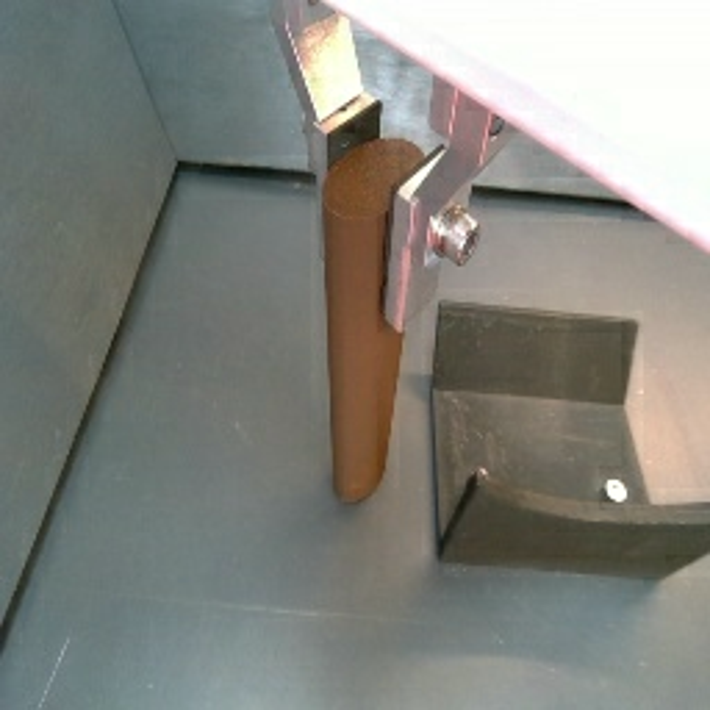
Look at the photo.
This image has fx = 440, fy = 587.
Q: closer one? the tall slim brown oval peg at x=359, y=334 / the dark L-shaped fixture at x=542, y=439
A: The tall slim brown oval peg, it seems.
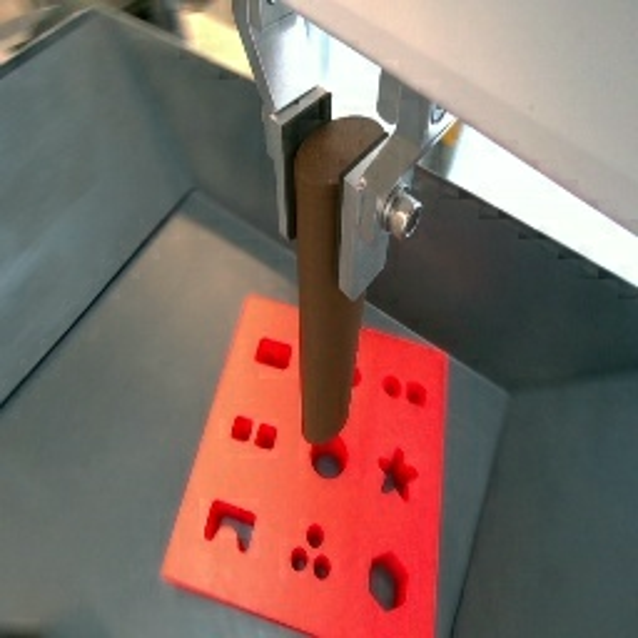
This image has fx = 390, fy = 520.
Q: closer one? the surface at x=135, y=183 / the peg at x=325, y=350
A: The peg at x=325, y=350, it seems.
